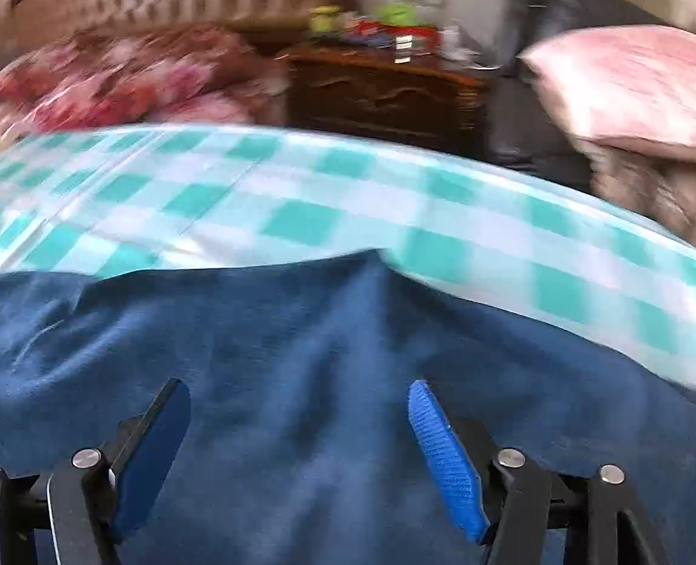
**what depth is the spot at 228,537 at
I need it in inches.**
roughly 5.4 inches

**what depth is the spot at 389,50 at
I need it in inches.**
roughly 37.1 inches

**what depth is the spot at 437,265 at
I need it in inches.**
roughly 11.2 inches

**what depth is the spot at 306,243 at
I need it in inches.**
roughly 11.6 inches

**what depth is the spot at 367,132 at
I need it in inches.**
roughly 38.4 inches

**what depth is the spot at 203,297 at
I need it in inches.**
roughly 9.0 inches

